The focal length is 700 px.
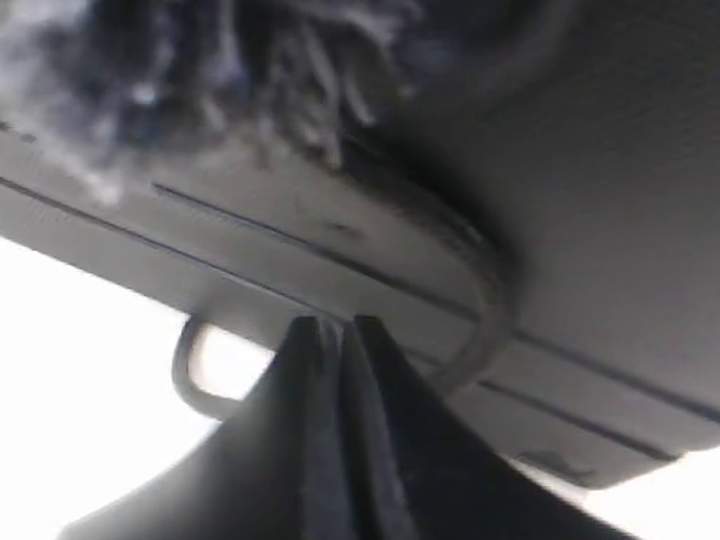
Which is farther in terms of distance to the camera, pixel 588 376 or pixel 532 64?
pixel 588 376

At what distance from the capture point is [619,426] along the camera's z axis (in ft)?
0.602

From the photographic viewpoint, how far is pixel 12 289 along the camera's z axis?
0.270 metres

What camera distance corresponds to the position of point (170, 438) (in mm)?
249

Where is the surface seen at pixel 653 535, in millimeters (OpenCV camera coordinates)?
(95, 86, 241)

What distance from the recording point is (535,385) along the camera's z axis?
0.182 m

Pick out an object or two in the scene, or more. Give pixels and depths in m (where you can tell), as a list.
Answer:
- black cord (498, 292)
- black case (633, 117): 0.088 m

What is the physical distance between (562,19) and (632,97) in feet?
0.046

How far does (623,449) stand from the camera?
0.195 metres

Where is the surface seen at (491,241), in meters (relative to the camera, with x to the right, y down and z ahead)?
(0.024, -0.005, 0.129)

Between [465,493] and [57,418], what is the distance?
0.220 m

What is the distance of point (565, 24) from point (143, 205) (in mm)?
139

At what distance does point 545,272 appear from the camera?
0.131 metres

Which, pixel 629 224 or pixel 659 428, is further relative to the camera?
pixel 659 428

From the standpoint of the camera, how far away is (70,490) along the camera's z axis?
243 millimetres

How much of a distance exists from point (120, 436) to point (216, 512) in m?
0.202

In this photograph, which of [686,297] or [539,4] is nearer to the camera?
[539,4]

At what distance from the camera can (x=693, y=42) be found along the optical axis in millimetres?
75
